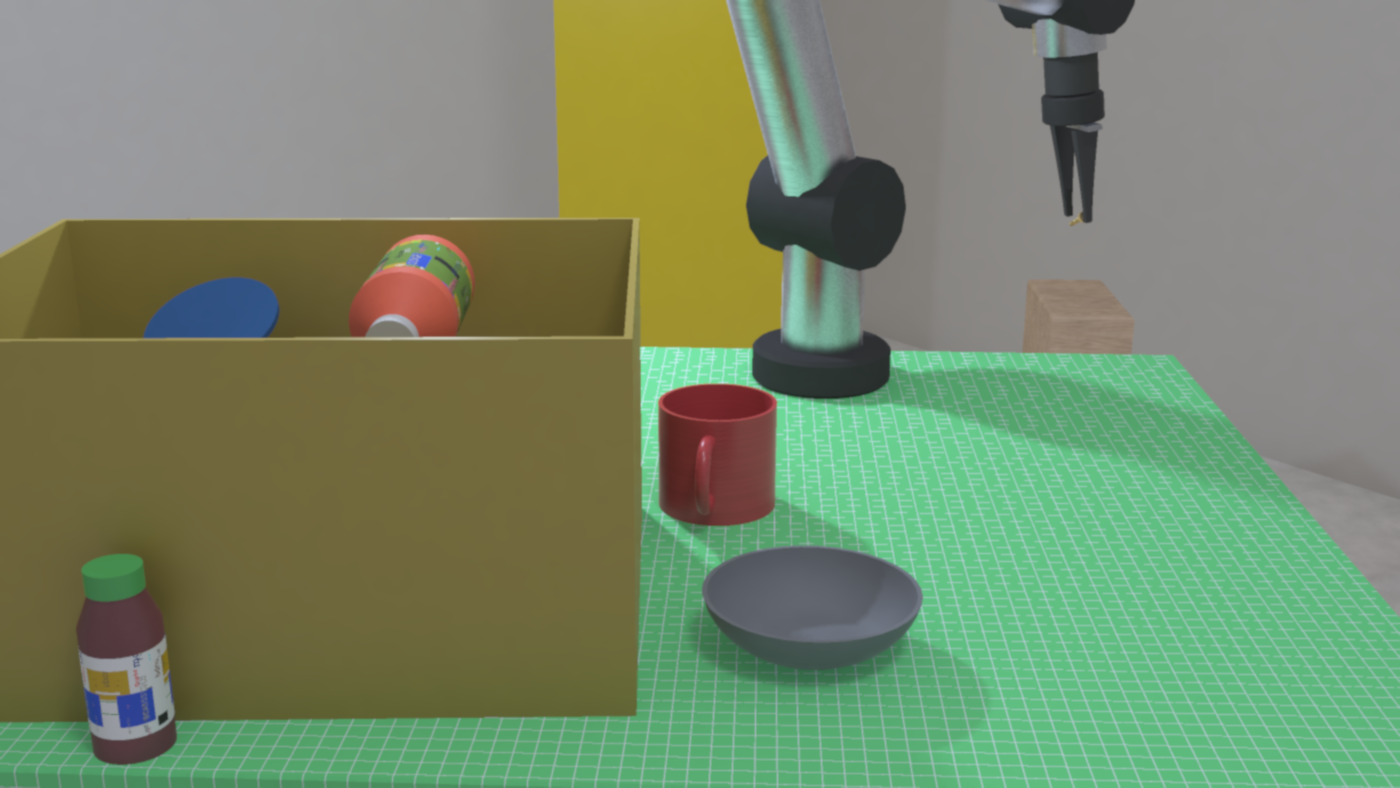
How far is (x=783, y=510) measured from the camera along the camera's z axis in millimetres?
1134

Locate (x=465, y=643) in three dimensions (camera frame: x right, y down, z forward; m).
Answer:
(-0.129, 0.137, 0.836)

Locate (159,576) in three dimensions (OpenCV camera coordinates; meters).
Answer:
(-0.290, 0.098, 0.819)

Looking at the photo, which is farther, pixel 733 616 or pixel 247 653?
pixel 733 616

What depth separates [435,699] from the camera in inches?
33.33

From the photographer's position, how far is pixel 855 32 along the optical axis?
157.59 inches

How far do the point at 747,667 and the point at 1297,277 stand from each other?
2565 mm

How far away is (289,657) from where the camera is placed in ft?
2.743

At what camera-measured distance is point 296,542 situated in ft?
2.672

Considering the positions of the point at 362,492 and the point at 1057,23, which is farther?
the point at 1057,23

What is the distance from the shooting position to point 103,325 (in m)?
1.078

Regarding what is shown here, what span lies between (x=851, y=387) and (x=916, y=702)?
1.774 feet

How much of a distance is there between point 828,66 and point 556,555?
62.7 centimetres

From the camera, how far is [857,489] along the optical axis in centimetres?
117.4

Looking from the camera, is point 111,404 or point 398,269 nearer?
point 111,404

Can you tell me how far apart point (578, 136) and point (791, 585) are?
1.903 m

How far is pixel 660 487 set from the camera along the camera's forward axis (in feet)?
3.711

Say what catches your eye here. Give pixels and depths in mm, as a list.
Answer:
- bottle (415, 291): 915 mm
- mug (717, 454): 1089 mm
